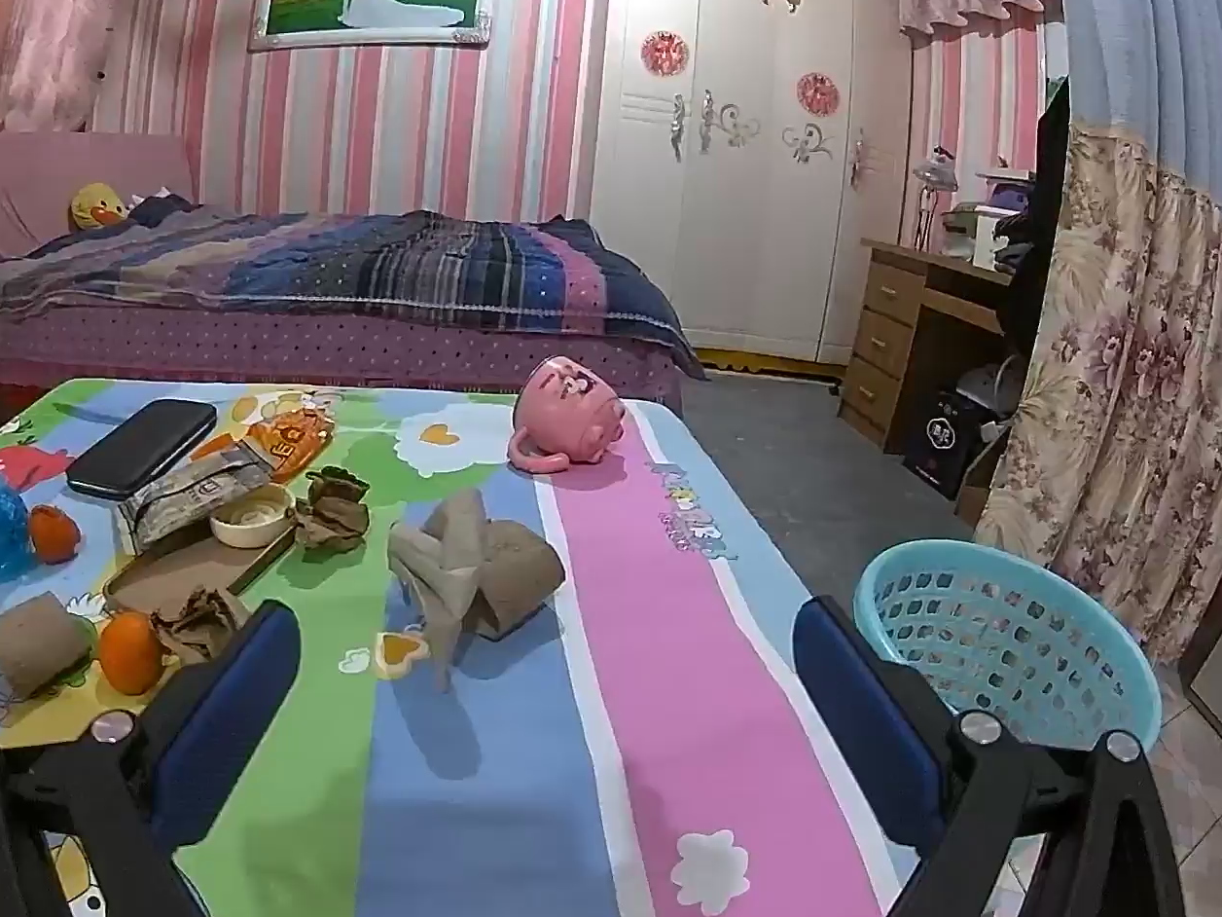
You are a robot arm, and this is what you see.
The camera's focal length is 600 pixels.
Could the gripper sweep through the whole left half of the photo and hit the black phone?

Yes

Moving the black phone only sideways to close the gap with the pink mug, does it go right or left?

Right

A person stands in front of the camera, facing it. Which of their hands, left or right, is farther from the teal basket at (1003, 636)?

Right

